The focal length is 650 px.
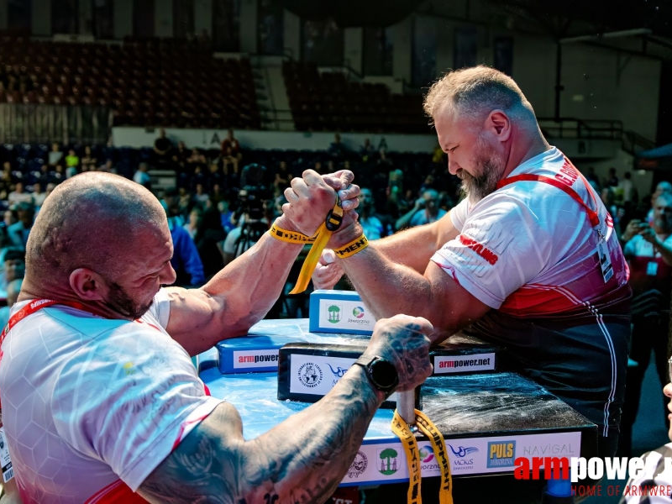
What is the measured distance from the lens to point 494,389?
147cm

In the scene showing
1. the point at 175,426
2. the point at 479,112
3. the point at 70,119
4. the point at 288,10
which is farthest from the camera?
the point at 288,10

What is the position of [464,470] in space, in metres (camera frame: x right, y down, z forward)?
(0.24, 0.40, 1.20)

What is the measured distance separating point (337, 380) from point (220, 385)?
1.08ft

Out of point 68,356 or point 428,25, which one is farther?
point 428,25

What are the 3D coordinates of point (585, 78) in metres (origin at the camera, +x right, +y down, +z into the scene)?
(5.96, -4.15, 15.49)

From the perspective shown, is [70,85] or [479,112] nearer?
[479,112]

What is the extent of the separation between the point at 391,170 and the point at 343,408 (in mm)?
11407

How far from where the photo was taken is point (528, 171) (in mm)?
1847

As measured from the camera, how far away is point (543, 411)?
51.7 inches

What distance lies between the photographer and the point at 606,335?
1718 millimetres

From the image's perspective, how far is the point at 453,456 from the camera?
3.93ft

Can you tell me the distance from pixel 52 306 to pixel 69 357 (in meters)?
0.14

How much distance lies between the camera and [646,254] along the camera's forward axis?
15.3 ft

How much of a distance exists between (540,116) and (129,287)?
615 inches

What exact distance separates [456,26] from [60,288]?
16384 millimetres

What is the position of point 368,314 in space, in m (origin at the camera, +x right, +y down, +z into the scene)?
(0.09, 0.18, 1.85)

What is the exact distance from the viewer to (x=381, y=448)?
3.87ft

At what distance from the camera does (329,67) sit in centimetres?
1640

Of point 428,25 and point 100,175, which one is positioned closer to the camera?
point 100,175

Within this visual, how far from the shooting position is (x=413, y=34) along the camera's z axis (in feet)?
53.0

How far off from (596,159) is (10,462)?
15.7m

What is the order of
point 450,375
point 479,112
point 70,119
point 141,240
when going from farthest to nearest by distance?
1. point 70,119
2. point 479,112
3. point 450,375
4. point 141,240
